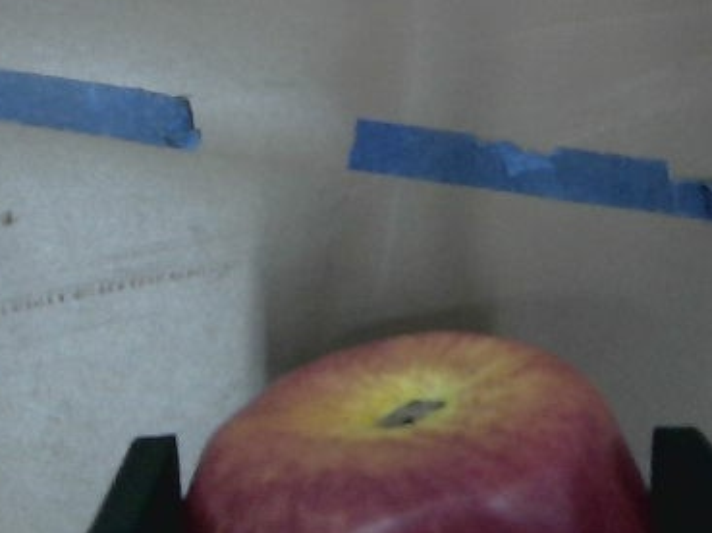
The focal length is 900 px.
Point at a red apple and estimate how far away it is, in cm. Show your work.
Pixel: (429, 466)
Edge pixels: (197, 467), (635, 467)
Span in the image = 635 − 197 = 438 px
Actual span ≈ 6.8 cm
Depth = focal length × actual span ÷ span in the image = 900 × 6.8 ÷ 438 = 14.0 cm
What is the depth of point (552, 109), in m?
0.170
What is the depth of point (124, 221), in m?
0.176
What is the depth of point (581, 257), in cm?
17.2
